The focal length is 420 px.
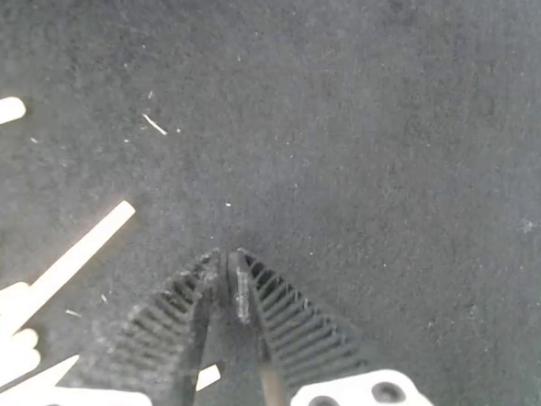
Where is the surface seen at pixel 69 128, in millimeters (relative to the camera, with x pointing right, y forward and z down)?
(-58, 121, -22)

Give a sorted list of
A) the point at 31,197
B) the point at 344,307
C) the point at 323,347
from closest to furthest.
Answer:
the point at 323,347 → the point at 31,197 → the point at 344,307

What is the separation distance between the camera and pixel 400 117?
0.467 feet

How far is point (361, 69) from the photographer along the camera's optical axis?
13.9cm

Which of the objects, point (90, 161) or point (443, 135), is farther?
point (443, 135)

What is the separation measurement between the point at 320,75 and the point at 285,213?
46 mm

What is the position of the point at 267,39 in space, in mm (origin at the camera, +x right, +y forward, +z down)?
(-1, 132, -52)

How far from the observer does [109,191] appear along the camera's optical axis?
0.124 m

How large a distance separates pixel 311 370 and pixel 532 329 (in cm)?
11.6

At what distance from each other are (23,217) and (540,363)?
187mm

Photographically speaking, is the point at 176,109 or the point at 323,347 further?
the point at 176,109

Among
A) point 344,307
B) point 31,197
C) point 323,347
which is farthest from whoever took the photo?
point 344,307

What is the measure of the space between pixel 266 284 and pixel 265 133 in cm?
4.9

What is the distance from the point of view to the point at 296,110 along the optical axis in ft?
0.442

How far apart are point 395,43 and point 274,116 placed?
4.9cm

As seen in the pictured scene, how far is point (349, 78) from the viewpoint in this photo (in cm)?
13.8

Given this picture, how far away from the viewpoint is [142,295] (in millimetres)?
128

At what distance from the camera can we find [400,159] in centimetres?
14.3

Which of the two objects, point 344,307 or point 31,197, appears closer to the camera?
point 31,197

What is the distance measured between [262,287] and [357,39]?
0.284ft

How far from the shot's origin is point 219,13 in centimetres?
12.9

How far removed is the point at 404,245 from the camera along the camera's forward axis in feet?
0.476

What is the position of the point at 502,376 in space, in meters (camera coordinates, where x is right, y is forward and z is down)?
(0.087, 0.157, 0.065)
